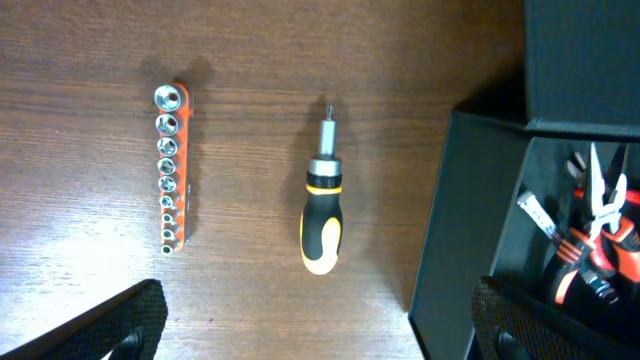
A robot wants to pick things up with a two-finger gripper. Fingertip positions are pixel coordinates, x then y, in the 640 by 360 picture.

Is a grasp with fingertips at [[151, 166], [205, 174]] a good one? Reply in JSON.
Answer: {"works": true}

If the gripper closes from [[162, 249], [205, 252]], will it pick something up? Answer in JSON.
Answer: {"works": false, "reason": "off_balance"}

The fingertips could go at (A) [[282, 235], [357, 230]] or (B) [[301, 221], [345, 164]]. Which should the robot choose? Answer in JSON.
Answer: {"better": "A", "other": "finger_hits_object"}

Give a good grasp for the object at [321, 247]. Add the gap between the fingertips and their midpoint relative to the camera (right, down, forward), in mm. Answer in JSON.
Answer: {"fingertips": [[289, 188], [355, 191]], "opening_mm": 47, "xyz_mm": [1, 7, 233]}

